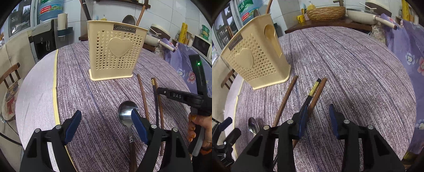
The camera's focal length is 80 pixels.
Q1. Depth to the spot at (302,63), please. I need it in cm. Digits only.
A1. 21.1

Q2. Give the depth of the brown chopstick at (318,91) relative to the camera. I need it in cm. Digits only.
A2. 15.0

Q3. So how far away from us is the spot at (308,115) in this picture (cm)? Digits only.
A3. 12.8

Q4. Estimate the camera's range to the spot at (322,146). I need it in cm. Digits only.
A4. 9.4

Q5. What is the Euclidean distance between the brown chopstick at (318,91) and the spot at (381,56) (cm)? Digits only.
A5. 22.3

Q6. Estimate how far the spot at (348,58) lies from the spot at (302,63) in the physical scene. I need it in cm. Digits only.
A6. 12.3

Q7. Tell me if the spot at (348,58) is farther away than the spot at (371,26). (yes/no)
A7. no

